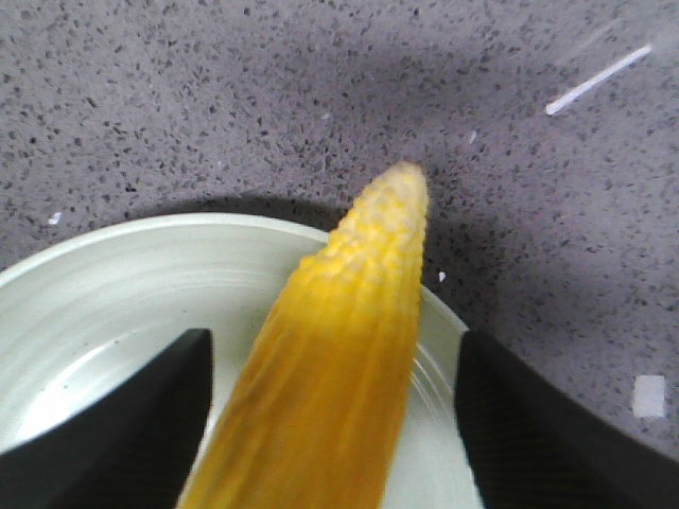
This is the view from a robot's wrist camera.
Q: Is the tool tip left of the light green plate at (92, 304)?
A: No
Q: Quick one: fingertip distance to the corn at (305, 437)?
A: Straight-line range from the fingertips to the corn at (305, 437): 0.018 m.
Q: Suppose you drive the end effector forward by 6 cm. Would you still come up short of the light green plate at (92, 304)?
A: No
